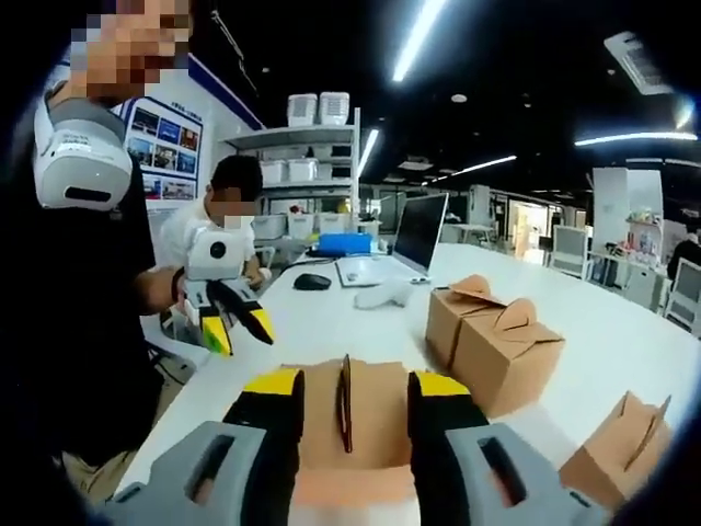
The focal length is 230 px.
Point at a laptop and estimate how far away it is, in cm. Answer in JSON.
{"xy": [408, 263], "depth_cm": 78.8}
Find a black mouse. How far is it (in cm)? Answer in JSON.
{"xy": [308, 282], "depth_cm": 60.2}
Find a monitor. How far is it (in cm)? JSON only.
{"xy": [424, 213], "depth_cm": 72.5}
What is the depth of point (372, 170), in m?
5.64
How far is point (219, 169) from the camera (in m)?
0.64
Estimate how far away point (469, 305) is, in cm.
27.6
